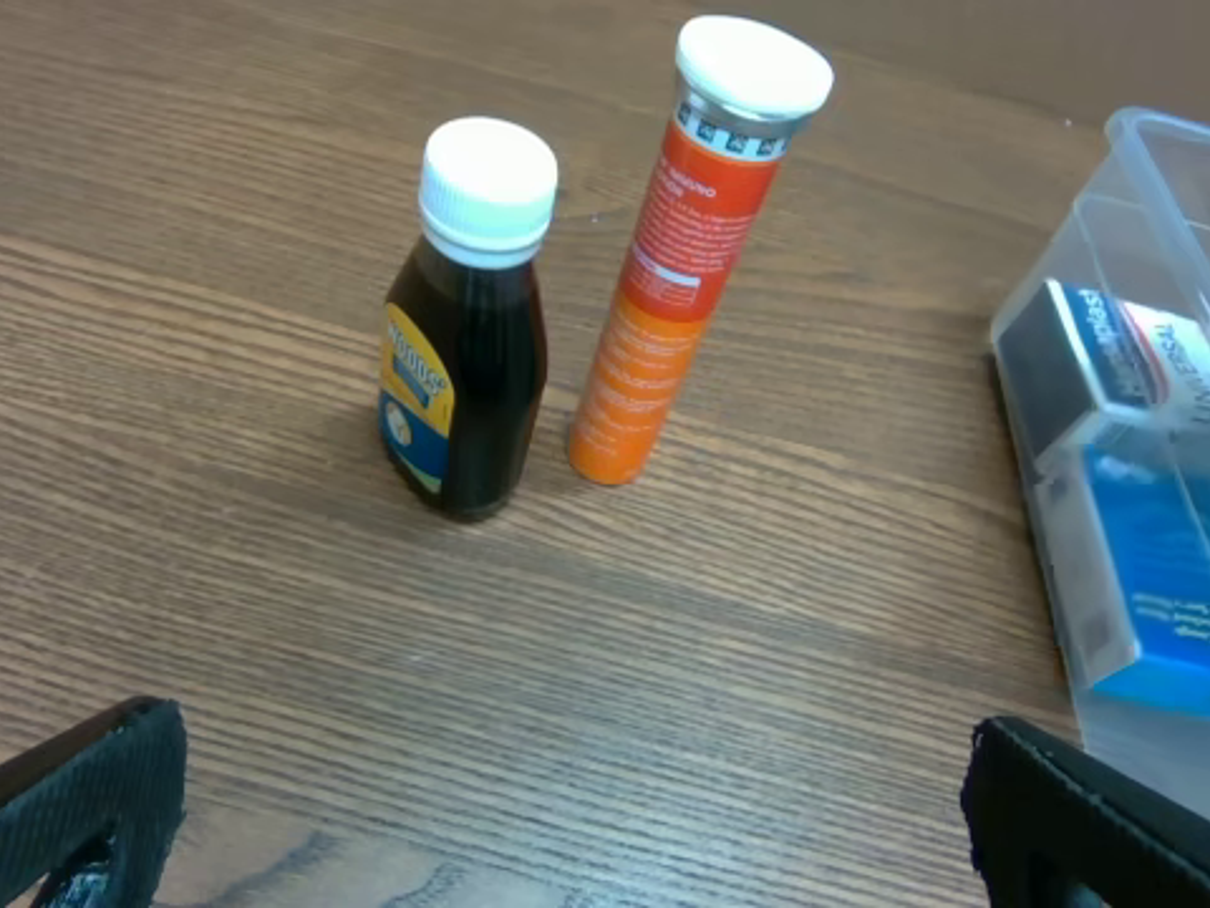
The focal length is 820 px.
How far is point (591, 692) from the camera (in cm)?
22.6
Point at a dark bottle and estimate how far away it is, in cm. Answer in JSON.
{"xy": [462, 354], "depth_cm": 20.1}
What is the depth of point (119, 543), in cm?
22.5
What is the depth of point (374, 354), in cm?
28.7
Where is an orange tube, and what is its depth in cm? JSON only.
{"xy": [684, 253], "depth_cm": 19.9}
